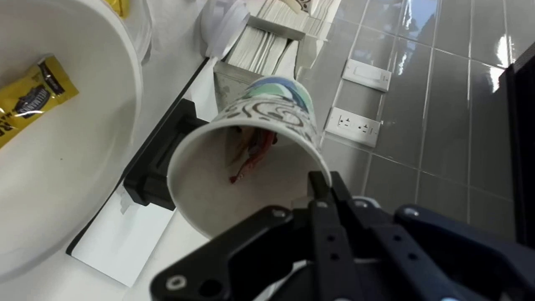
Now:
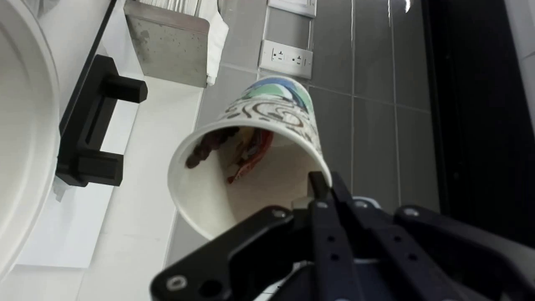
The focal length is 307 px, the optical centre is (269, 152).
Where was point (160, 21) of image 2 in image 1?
[240, 79]
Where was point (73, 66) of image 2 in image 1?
[162, 104]
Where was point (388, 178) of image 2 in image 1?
hidden
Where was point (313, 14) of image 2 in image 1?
[386, 89]
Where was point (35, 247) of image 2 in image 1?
[93, 247]
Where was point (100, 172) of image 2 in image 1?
[160, 194]
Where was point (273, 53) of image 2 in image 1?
[340, 119]
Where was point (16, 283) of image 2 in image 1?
[69, 275]
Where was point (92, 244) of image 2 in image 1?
[140, 265]
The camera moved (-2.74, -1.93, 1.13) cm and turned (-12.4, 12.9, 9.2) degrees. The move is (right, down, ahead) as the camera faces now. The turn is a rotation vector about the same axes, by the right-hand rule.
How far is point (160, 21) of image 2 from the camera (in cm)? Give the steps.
Same point in image 1: (240, 79)
Lens distortion: small
With the camera's turn undone = (240, 79) rotated by (12.4, -12.9, -9.2) degrees = (143, 10)
Parallax in x = 143 - 160 = -17 px
Pixels from centre = 143 - 269 = -126 px
Depth = (focal length * move right - pixels from centre * move ahead) / parallax = (307 * (-2.74) - (-126) * 1.13) / (-17) = (-841.18 - (-142.38)) / (-17) = -698.8 / (-17) = 41.1 cm
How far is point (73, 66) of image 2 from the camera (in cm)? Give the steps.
Same point in image 1: (162, 104)
Lens distortion: small
With the camera's turn undone = (162, 104) rotated by (12.4, -12.9, -9.2) degrees = (53, 50)
Parallax in x = 53 - 73 = -20 px
Pixels from centre = 53 - 269 = -216 px
Depth = (focal length * move right - pixels from centre * move ahead) / parallax = (307 * (-2.74) - (-216) * 1.13) / (-20) = (-841.18 - (-244.08)) / (-20) = -597.1 / (-20) = 29.9 cm
